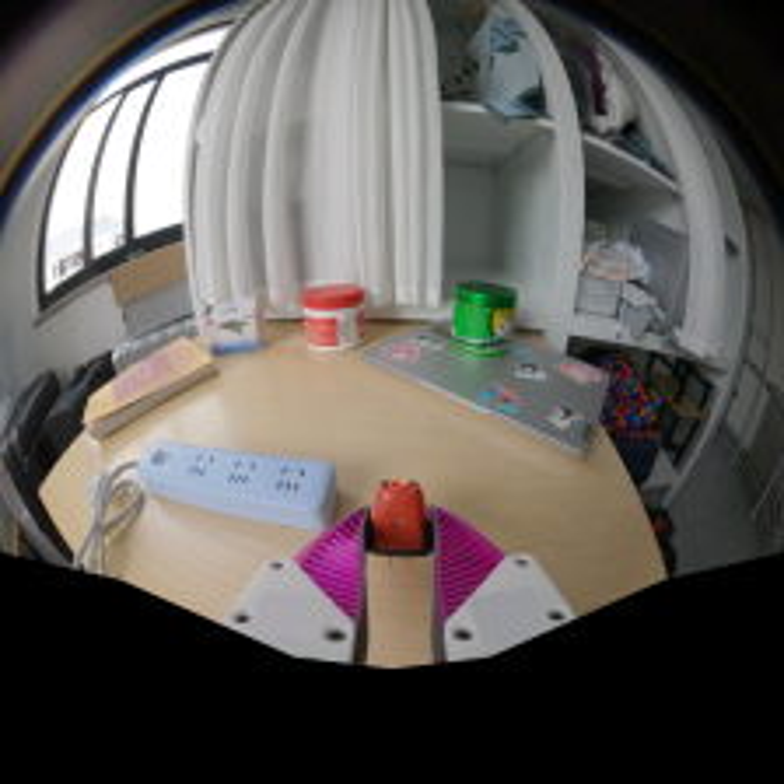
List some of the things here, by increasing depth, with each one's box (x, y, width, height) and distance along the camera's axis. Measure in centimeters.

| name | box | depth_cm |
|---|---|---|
| white power strip | [140, 441, 196, 87] | 19.3 |
| silver laptop | [360, 322, 249, 136] | 31.9 |
| green jar | [452, 280, 66, 77] | 37.9 |
| red and white jar | [301, 284, 63, 66] | 42.4 |
| small white box | [203, 298, 59, 56] | 45.0 |
| white plastic bag | [584, 242, 67, 42] | 46.3 |
| colorful bag | [592, 350, 66, 91] | 60.2 |
| small white box | [584, 220, 22, 25] | 75.9 |

